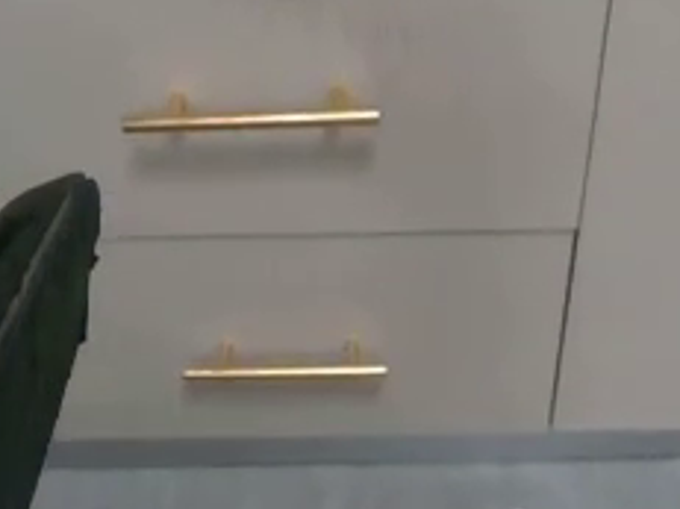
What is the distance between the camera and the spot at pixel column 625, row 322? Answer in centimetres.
73.5 centimetres
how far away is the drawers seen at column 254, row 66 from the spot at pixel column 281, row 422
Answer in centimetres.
37.2 centimetres
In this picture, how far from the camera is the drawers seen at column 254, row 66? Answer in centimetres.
57.9 centimetres
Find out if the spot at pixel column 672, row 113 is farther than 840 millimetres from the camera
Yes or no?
no
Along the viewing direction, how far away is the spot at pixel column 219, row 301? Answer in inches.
28.5 inches
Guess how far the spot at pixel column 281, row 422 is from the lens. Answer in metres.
0.846 metres
